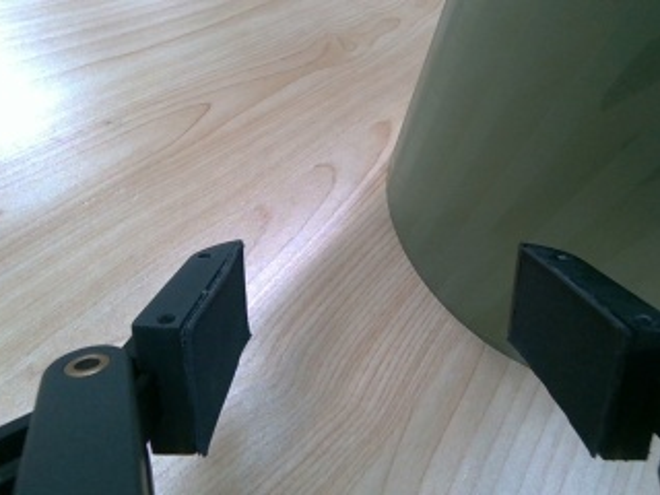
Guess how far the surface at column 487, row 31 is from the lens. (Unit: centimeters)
11.9

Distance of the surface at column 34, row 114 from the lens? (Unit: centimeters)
18.8

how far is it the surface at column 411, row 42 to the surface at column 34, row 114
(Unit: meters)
0.218

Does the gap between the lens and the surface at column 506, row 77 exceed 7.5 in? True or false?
False.

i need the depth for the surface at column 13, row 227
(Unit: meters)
0.159

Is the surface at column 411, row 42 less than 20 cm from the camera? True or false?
False.

